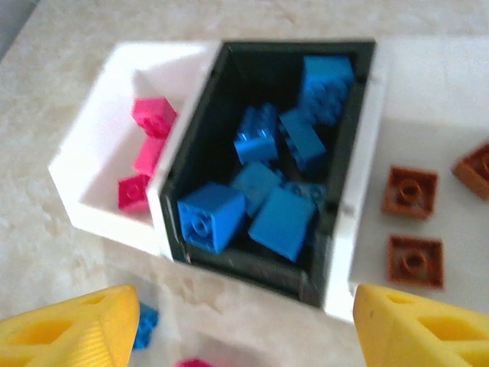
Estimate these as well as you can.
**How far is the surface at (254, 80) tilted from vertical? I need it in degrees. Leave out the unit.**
4

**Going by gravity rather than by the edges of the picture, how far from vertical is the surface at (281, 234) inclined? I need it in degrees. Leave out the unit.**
89

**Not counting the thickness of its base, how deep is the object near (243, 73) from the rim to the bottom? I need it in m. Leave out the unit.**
0.068

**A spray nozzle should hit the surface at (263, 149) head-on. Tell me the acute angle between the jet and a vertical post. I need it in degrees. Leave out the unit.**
60

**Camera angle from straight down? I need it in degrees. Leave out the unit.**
29

